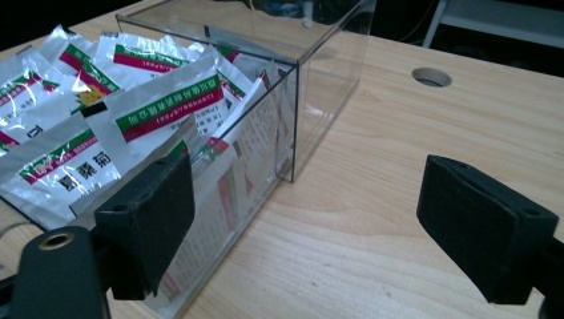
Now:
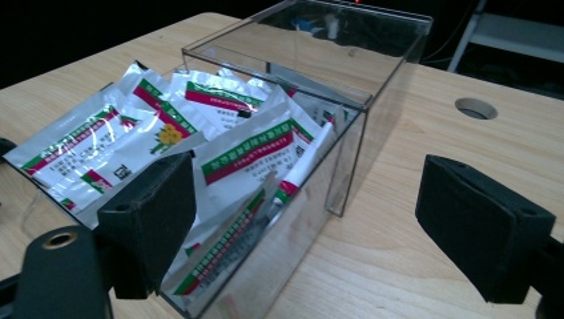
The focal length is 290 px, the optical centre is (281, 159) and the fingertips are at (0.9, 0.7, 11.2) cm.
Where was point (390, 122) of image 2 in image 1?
[345, 92]
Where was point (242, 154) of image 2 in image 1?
[165, 110]
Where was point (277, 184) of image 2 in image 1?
[204, 140]
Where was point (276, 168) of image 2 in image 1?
[205, 125]
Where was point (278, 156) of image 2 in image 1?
[207, 113]
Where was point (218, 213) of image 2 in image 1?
[136, 166]
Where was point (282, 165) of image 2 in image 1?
[212, 122]
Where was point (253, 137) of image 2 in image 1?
[176, 92]
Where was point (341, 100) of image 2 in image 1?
[274, 56]
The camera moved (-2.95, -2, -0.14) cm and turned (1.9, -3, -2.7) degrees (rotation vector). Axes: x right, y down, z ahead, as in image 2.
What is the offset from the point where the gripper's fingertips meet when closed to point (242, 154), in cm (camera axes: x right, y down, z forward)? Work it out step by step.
Same point in image 1: (165, 110)
Lens distortion: small
With the camera's turn undone = (165, 110) rotated by (-1.9, 3, 2.7) degrees = (185, 116)
Disparity in x = 185 - 242 = -57 px
Pixels from centre = 185 - 281 = -96 px
Depth = (focal length * move right - pixels from centre * move ahead) / disparity = (290 * (-2.95) - (-96) * (-0.14)) / (-57) = (-855.5 - 13.44) / (-57) = -868.94 / (-57) = 15.2 cm
Right of the camera = (x - centre x) * depth / focal length = (242 - 281) * 15.2 / 290 = -2.0 cm
Down from the camera = (y - centre y) * depth / focal length = (154 - 159) * 15.2 / 290 = -0.3 cm
From the fingertips = (right, down, depth) - fingertips = (-2.0, -0.3, 15.2) - (0.9, 0.7, 11.2) = (-2.9, -1.0, 4.0) cm
Would the fingertips close on that exact spot? no
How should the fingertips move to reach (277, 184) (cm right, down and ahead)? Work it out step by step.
Same point in image 1: (204, 140)
Lens distortion: small
With the camera's turn undone = (204, 140) rotated by (-1.9, 3, 2.7) degrees = (221, 147)
Disparity in x = 221 - 277 = -56 px
Pixels from centre = 221 - 281 = -60 px
Depth = (focal length * move right - pixels from centre * move ahead) / disparity = (290 * (-2.95) - (-60) * (-0.14)) / (-56) = (-855.5 - 8.4) / (-56) = -863.9 / (-56) = 15.4 cm
Right of the camera = (x - centre x) * depth / focal length = (277 - 281) * 15.4 / 290 = -0.2 cm
Down from the camera = (y - centre y) * depth / focal length = (184 - 159) * 15.4 / 290 = 1.3 cm
From the fingertips = (right, down, depth) - fingertips = (-0.2, 1.3, 15.4) - (0.9, 0.7, 11.2) = (-1.1, 0.6, 4.2) cm
Would the fingertips close on that exact spot? no
